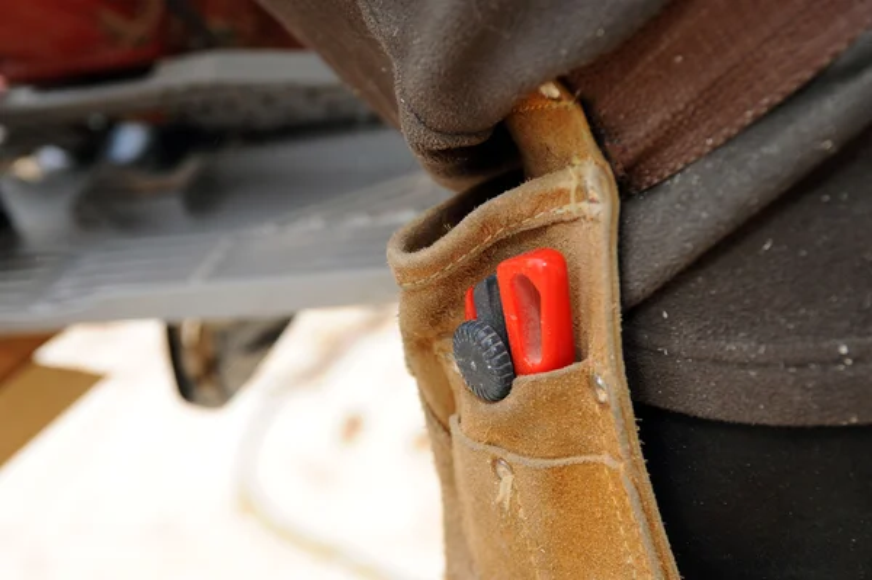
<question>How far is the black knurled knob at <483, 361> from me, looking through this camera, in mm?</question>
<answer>397 millimeters</answer>
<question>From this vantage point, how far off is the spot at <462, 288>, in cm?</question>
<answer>42 centimeters</answer>
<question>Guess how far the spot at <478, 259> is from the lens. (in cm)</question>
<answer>41 centimeters</answer>
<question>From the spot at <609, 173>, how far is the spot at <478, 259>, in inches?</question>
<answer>2 inches</answer>
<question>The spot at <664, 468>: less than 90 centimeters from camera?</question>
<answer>yes</answer>
